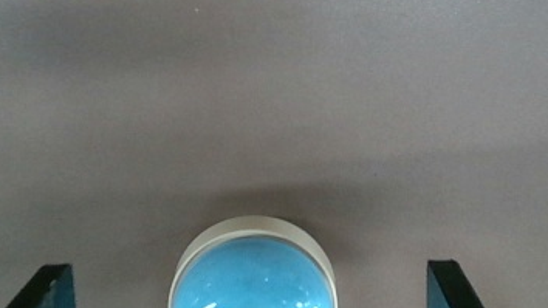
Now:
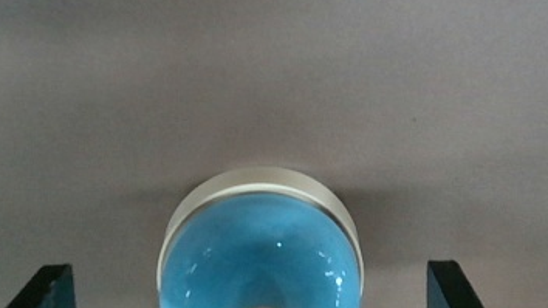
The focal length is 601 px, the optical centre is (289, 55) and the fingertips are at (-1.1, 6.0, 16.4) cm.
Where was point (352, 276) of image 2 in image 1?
[326, 306]
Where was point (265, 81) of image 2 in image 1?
[256, 126]
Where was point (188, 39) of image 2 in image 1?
[186, 86]
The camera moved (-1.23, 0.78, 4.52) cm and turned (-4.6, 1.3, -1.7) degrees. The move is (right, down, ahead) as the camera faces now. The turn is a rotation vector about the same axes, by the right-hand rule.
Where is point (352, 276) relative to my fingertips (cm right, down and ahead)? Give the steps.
In image 1: (326, 306)
Lens distortion: small
Without the rotation = (326, 306) rotated by (4.6, -1.3, 1.7) degrees = (305, 252)
Disparity in x = 305 - 352 = -47 px
Pixels from centre = 305 - 289 = 16 px
Depth = (focal length * move right - pixels from centre * move ahead) / disparity = (601 * (-1.23) - 16 * 4.52) / (-47) = (-739.23 - 72.32) / (-47) = -811.55 / (-47) = 17.3 cm
Right of the camera = (x - centre x) * depth / focal length = (352 - 289) * 17.3 / 601 = 1.8 cm
Down from the camera = (y - centre y) * depth / focal length = (276 - 55) * 17.3 / 601 = 6.4 cm
From the fingertips = (right, down, depth) - fingertips = (1.8, 6.4, 17.3) - (-1.1, 6.0, 16.4) = (2.9, 0.4, 0.9) cm
Would closing now pinch that exact spot? maybe
